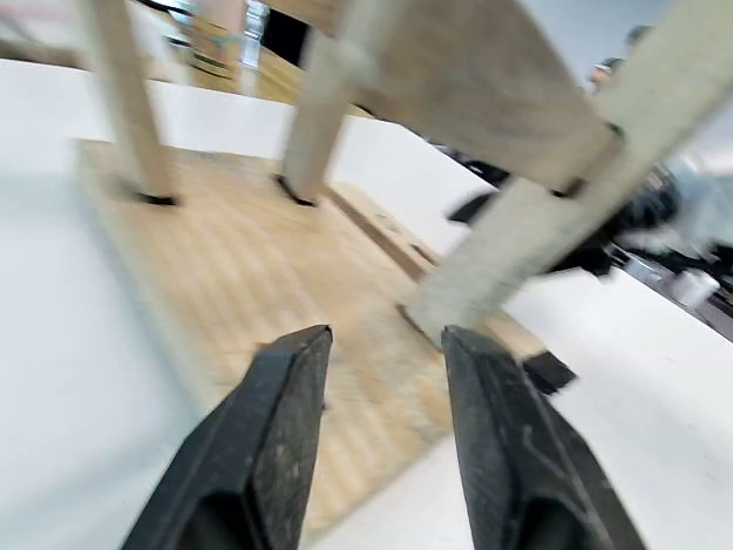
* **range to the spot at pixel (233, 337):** 6 in
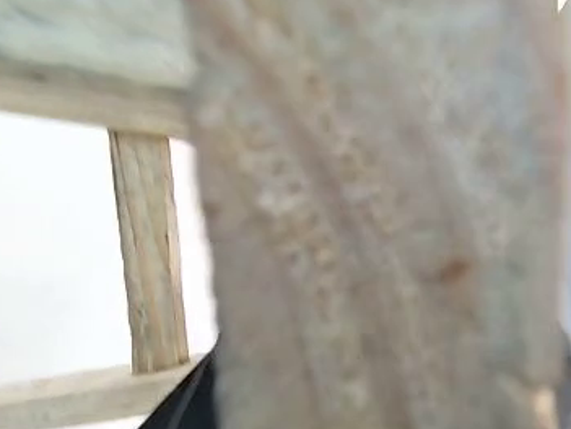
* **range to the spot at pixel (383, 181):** 2 in
